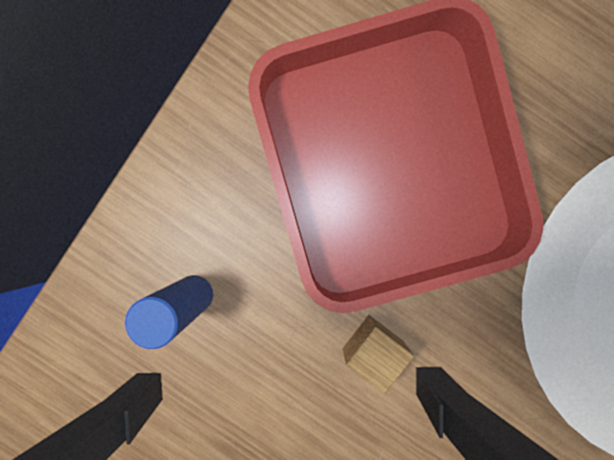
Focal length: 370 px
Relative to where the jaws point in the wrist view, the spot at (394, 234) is 4.1 cm up.
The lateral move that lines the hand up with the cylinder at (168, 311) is 7.1 cm to the left.
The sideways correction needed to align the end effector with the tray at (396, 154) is 7.3 cm to the right.
